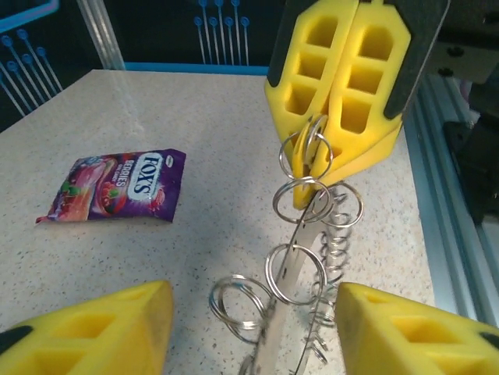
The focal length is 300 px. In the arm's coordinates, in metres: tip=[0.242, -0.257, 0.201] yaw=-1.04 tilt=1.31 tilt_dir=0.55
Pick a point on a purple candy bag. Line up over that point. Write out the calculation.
Purple candy bag: pixel (116, 186)
Spot straight below the gripper: below the image
Offset right in the image: about -0.185 m
Offset up in the image: about 0.232 m
Image right, in the arm's axes = (cos(yaw), sin(yaw)) = (cos(-1.04), sin(-1.04)) = (0.506, -0.862)
Image up, in the arm's axes = (-sin(yaw), cos(yaw)) = (0.862, 0.506)
Move = offset right * image right + offset up * image up = -0.185 * (0.506, -0.862) + 0.232 * (0.862, 0.506) = (0.106, 0.277) m
Target = tip + move = (0.242, -0.257) + (0.106, 0.277) = (0.348, 0.020) m
Length of the move = sqrt(0.106^2 + 0.277^2) = 0.297 m
Already lined up (within 0.02 m)? 0.297 >= 0.02, so no
